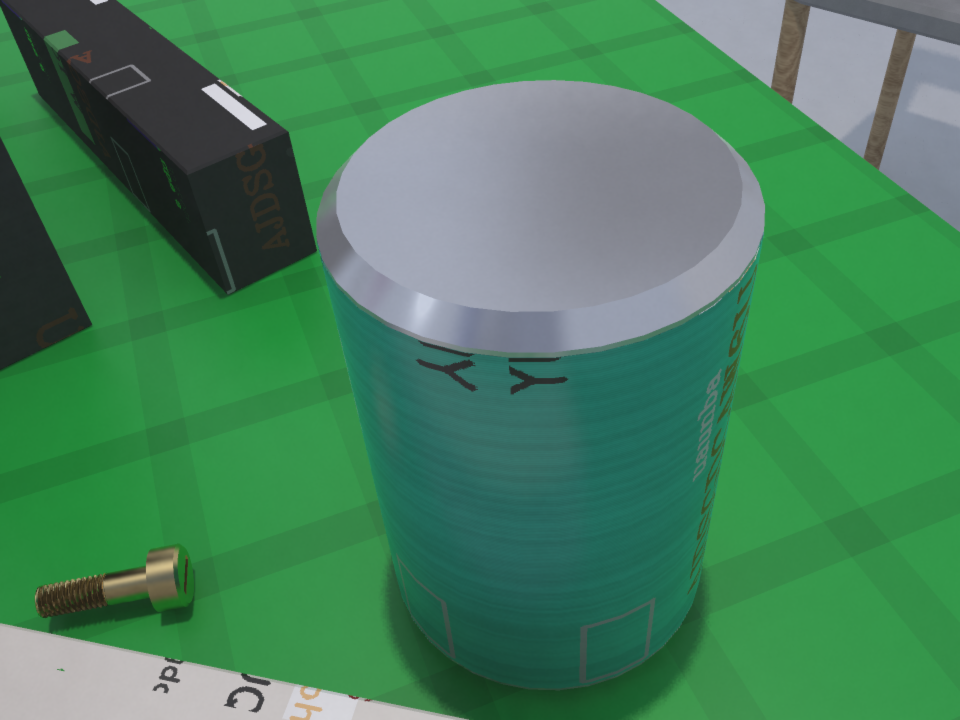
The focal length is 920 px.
Operator: Can you measure the box at 170,135 to the can at 544,364? Reply in plain English.
Robot: The distance is about 8.1 inches.
Operator: Distance, the surface at 182,421 to the bolt at 125,586? Reply in plain English.
Robot: Estimated: 2.5 inches.
Operator: Depth of the bolt at 125,586 from the viewer? Reply in plain English.
Robot: Estimated at 8.5 inches.
Operator: Is the can at 544,364 nearer to the point the photo was taken from than the box at 170,135? (yes/no)
Robot: yes
Operator: How far back from the lens is the surface at 597,139? Reply in plain English.
Robot: 6.2 inches, roughly.
Operator: Depth to the surface at 320,186, please. Reply in plain English.
Robot: That's 13.9 inches.
